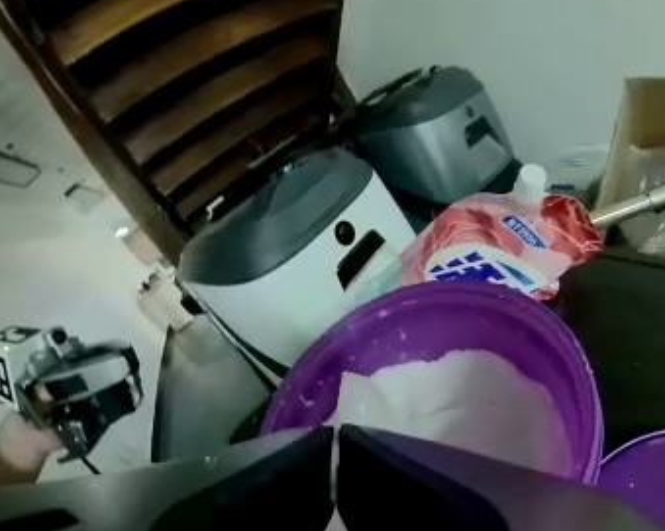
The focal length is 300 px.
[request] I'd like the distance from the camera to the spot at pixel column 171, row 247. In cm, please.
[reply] 149.5 centimeters
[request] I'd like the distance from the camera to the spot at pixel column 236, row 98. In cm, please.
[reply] 130.7 centimeters
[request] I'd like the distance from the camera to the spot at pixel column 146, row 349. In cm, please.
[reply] 314.7 centimeters
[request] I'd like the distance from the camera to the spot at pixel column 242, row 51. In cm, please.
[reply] 115.9 centimeters
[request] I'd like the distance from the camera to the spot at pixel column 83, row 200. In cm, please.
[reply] 314.6 centimeters
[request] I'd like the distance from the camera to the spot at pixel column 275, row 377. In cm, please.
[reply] 73.8 centimeters
